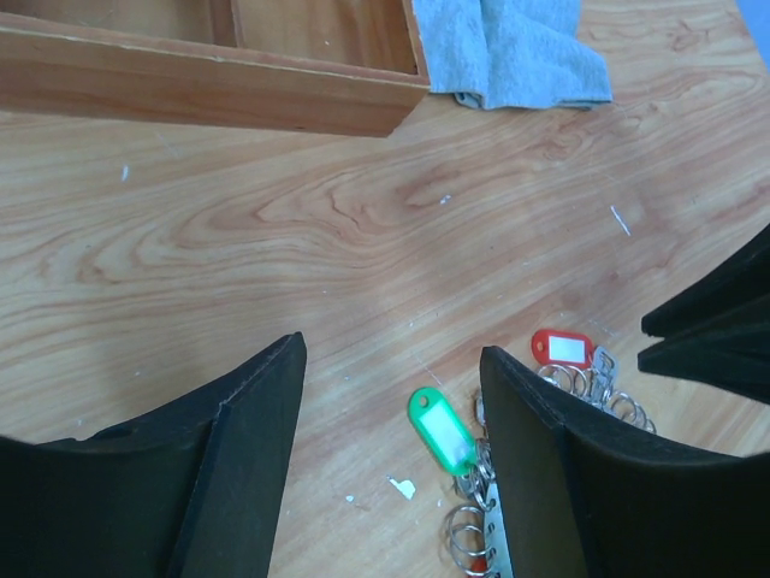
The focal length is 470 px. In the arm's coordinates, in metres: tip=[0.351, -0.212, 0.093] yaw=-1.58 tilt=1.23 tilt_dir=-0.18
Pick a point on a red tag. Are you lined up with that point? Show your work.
Red tag: at (562, 348)
Where the gripper would land if lowered vertically: (316, 380)
Offset right in the picture ~ 0.155 m
Offset up in the picture ~ 0.031 m
Picture right, in the arm's axes = (cos(yaw), sin(yaw)) = (cos(-1.58), sin(-1.58)) = (-0.009, -1.000)
Picture up, in the arm's axes = (-sin(yaw), cos(yaw)) = (1.000, -0.009)
Move = offset right * picture right + offset up * picture up = 0.155 * (-0.009, -1.000) + 0.031 * (1.000, -0.009) = (0.030, -0.155) m
Target = tip + move = (0.351, -0.212) + (0.030, -0.155) = (0.381, -0.367) m
Length of the move = sqrt(0.030**2 + (-0.155)**2) = 0.158 m
Lined up (within 0.02 m)? 0.158 >= 0.02, so no
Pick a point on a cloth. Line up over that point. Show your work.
Cloth: at (496, 53)
Where the gripper would land if lowered vertically: (316, 380)
Offset right in the picture ~ 0.095 m
Offset up in the picture ~ 0.212 m
Picture right, in the arm's axes = (cos(yaw), sin(yaw)) = (cos(-1.58), sin(-1.58)) = (-0.009, -1.000)
Picture up, in the arm's axes = (-sin(yaw), cos(yaw)) = (1.000, -0.009)
Move = offset right * picture right + offset up * picture up = 0.095 * (-0.009, -1.000) + 0.212 * (1.000, -0.009) = (0.211, -0.097) m
Target = tip + move = (0.351, -0.212) + (0.211, -0.097) = (0.562, -0.309) m
Length of the move = sqrt(0.211**2 + (-0.097)**2) = 0.232 m
Lined up before the move (within 0.02 m)? 0.232 >= 0.02, so no
